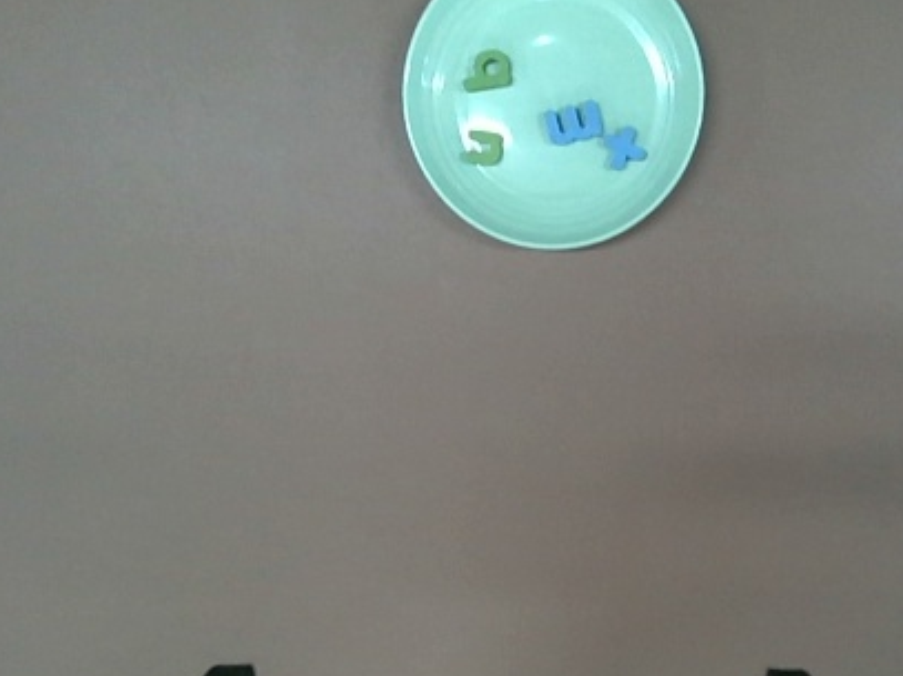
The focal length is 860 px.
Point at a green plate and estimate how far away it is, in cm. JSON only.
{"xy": [553, 27], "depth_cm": 57.8}
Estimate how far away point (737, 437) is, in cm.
63.5
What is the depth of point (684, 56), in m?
0.565
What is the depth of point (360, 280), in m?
0.619
